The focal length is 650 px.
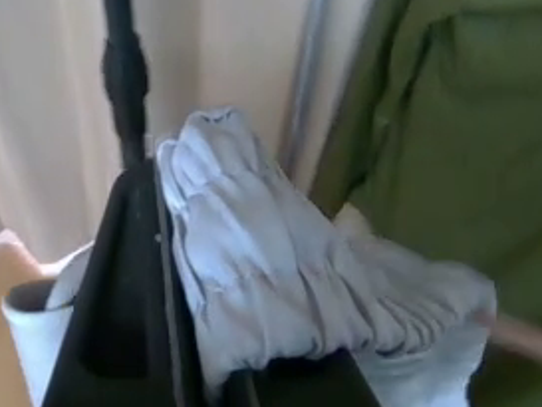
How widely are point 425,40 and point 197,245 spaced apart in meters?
0.517

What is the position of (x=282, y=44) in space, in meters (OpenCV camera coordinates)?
(0.009, -0.161, 0.676)

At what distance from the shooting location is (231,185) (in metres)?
0.102

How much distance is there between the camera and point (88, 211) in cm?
113.2

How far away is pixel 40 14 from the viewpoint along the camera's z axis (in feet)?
2.371

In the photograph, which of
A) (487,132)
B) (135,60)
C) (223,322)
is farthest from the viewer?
(487,132)

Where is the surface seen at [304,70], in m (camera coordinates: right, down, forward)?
(0.031, -0.139, 0.700)

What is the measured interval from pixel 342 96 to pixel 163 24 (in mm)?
207

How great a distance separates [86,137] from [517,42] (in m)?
0.642

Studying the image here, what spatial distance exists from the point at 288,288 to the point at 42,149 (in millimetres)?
906

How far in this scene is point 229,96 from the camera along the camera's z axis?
796 millimetres

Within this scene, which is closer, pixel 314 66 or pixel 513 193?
pixel 513 193

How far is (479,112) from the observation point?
0.538 m

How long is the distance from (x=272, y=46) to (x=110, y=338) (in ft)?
2.055

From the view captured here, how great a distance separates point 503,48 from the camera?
19.40 inches

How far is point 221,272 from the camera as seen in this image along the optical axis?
89 millimetres

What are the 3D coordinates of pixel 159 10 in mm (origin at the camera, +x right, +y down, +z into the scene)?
(-119, -206, 686)

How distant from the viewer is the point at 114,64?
43.8 centimetres

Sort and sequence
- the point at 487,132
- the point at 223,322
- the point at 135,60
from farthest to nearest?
1. the point at 487,132
2. the point at 135,60
3. the point at 223,322

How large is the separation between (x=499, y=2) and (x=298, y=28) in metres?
0.222

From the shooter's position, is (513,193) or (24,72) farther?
(24,72)

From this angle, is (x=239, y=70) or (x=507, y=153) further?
(x=239, y=70)

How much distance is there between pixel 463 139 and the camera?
22.32 inches
